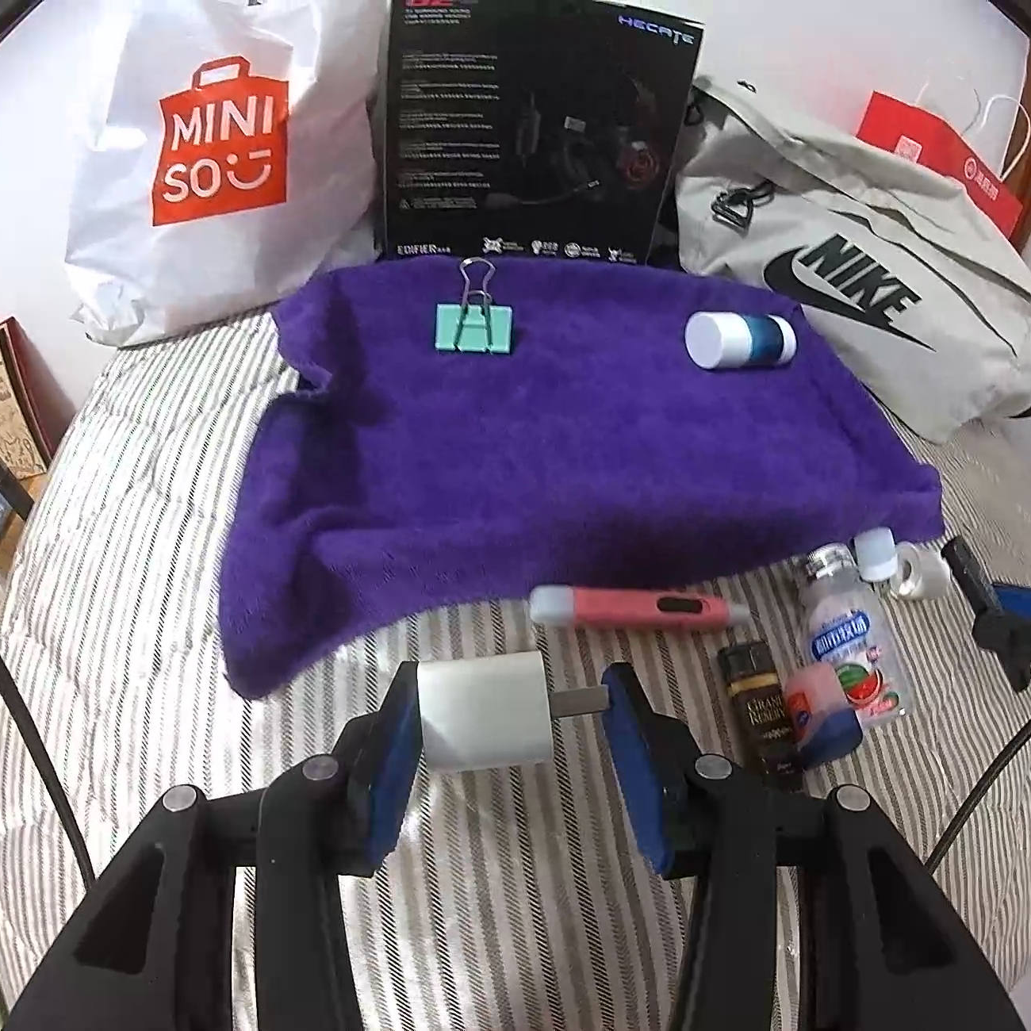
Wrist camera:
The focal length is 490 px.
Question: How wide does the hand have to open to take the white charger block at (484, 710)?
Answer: about 0.028 m

